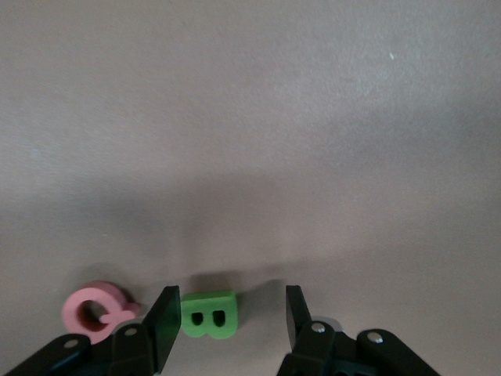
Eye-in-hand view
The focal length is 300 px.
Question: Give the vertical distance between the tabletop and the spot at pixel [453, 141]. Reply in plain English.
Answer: Its height is 0.0 cm.

